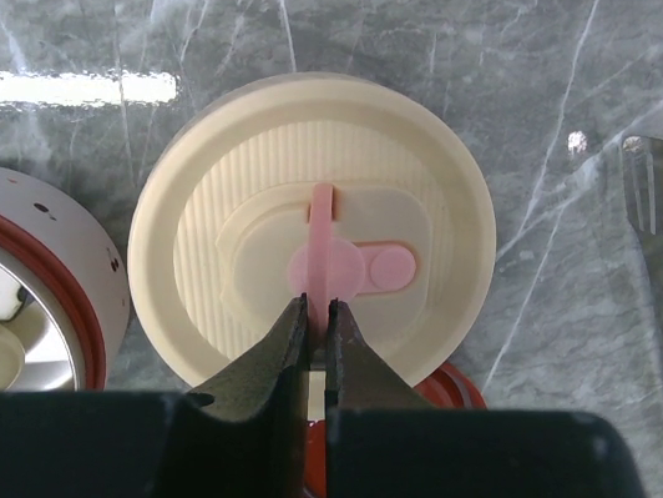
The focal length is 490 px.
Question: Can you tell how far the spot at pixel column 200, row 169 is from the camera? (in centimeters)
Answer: I'd say 13.7 centimeters.

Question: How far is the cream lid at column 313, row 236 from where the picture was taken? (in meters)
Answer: Approximately 0.145 meters.

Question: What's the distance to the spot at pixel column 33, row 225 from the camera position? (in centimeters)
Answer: The camera is 15.9 centimeters from the spot at pixel column 33, row 225.

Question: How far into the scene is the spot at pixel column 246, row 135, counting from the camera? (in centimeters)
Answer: 13.6 centimeters from the camera.

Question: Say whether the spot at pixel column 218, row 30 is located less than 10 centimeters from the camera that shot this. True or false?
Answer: false

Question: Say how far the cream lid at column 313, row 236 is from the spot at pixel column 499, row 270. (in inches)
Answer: Best guess: 6.0 inches.

